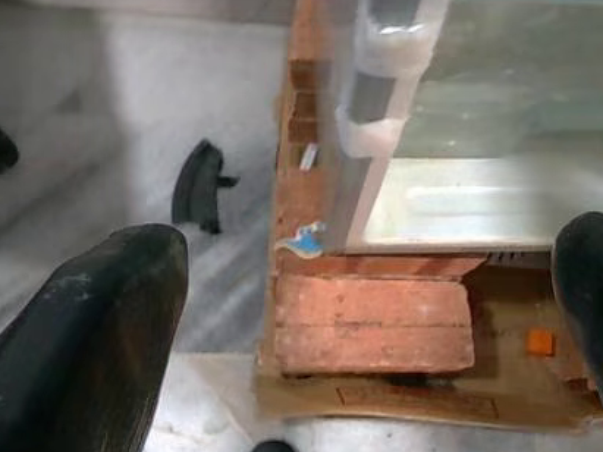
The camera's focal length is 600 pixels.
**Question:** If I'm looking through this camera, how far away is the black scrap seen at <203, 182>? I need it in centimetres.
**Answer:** Maybe 78.6 centimetres.

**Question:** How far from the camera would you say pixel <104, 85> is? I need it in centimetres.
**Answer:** I'd say 85.2 centimetres.

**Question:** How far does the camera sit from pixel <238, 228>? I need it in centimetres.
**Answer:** Looks like 76.8 centimetres.

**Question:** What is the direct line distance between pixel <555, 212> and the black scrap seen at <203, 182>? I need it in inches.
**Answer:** My estimate is 17.6 inches.

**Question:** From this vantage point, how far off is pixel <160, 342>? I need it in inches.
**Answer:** Depth: 3.5 inches.

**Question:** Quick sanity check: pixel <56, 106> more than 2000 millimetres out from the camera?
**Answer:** no

